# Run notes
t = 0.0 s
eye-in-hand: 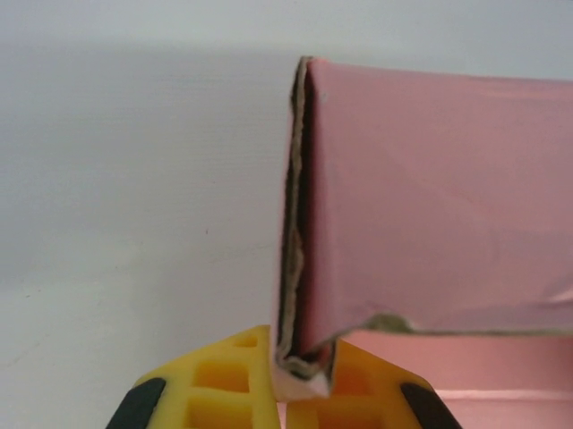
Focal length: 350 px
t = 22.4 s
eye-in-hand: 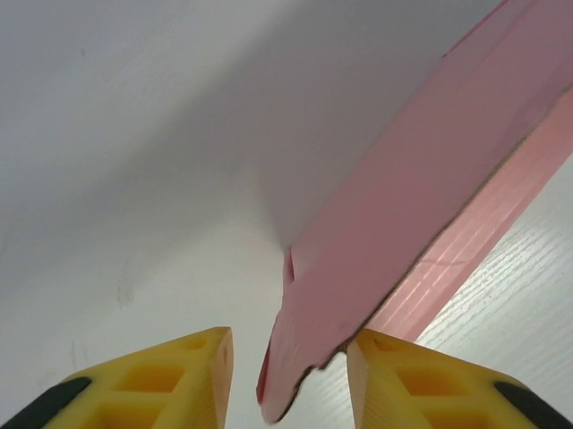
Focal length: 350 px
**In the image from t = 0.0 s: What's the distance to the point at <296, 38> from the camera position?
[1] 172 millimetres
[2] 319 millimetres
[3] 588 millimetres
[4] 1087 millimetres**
[2] 319 millimetres

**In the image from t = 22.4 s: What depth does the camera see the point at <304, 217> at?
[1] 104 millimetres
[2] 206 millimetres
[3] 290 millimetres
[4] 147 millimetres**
[2] 206 millimetres

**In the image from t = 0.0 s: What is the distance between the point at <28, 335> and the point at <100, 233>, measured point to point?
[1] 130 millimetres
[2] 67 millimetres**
[2] 67 millimetres

